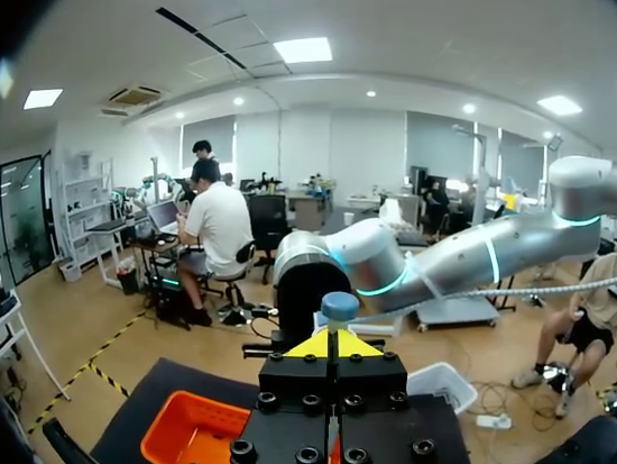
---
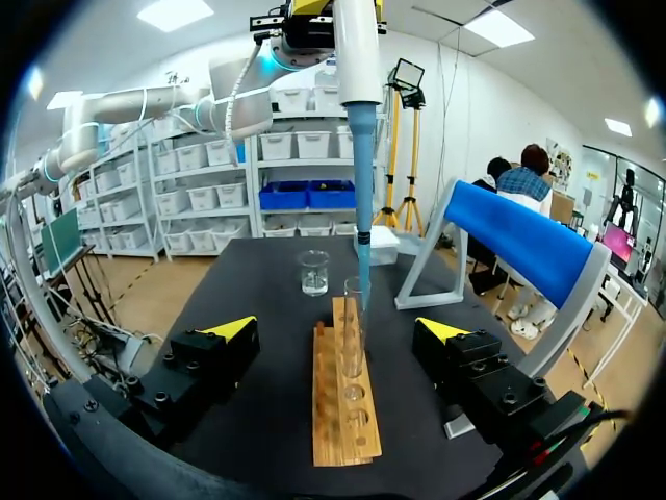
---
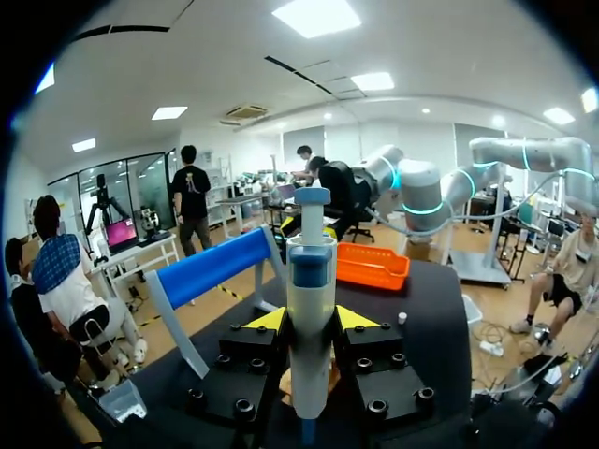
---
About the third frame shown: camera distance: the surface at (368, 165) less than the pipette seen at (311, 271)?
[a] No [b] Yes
[a] No
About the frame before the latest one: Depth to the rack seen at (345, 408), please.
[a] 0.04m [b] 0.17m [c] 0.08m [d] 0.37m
[b] 0.17m
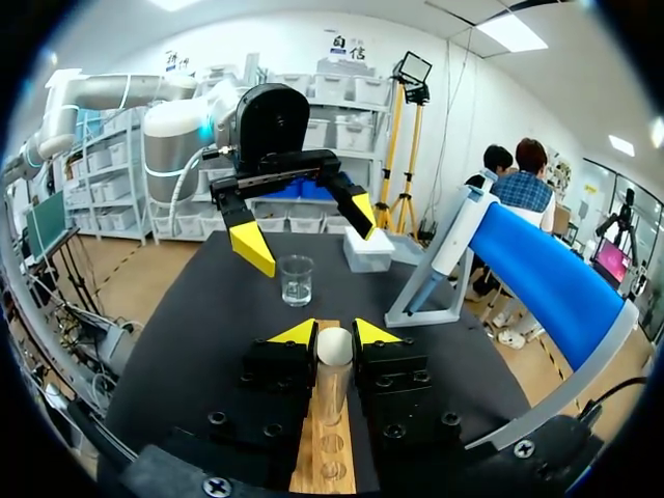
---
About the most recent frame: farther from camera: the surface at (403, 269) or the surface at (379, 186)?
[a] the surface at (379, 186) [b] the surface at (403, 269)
[a] the surface at (379, 186)
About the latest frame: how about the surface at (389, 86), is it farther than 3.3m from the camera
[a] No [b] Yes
[a] No
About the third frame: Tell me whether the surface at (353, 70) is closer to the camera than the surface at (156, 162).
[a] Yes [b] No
[a] Yes
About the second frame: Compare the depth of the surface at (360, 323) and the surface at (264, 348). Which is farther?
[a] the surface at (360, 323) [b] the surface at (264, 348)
[b] the surface at (264, 348)
